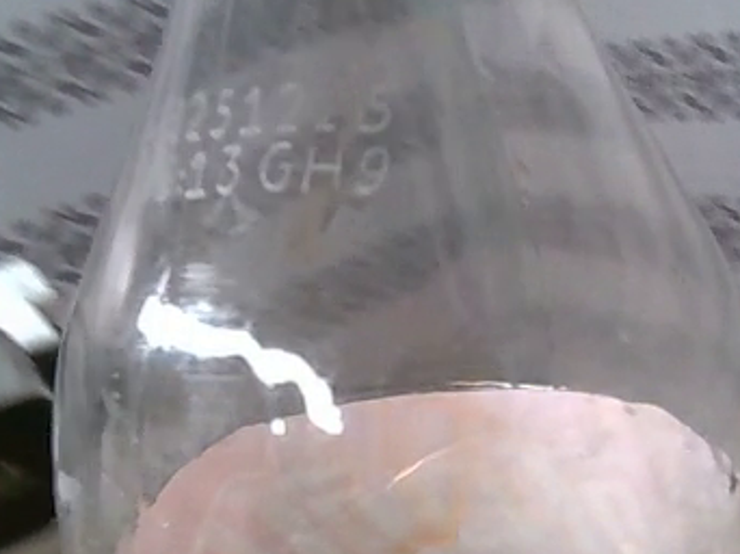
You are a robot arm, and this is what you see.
Query: Where along the depth axis is pixel column 31, row 349, counting from the camera? Roughly is fine. Don't use digits.
Result: seventeen centimetres
Query: Could you estimate how much farther pixel column 22, row 27 is from the camera than pixel column 451, row 546? Roughly is fine. Don't use digits.
Result: sixty-three centimetres
Query: Estimate the distance between the camera and pixel column 708, row 130. Roughly is fine. Don't use digits.
Result: seventy-one centimetres
